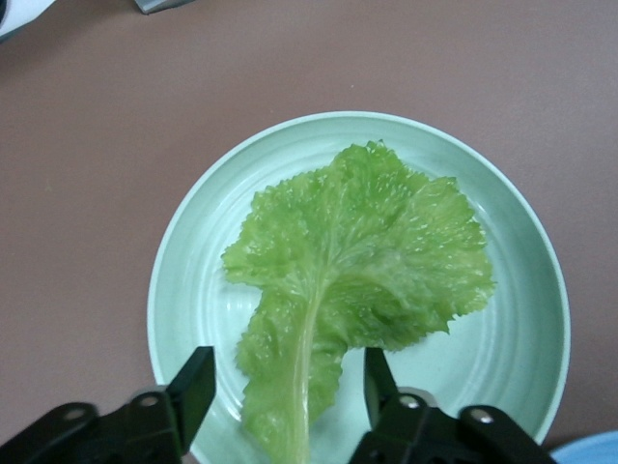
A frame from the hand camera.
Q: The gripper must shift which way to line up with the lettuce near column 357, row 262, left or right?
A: It's right for the lettuce near column 357, row 262.
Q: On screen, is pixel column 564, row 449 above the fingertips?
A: No.
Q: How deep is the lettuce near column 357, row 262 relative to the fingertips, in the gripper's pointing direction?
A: Looks like 0.02 meters.
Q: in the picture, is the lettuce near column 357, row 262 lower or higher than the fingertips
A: In the picture, the lettuce near column 357, row 262 appears higher than the fingertips.
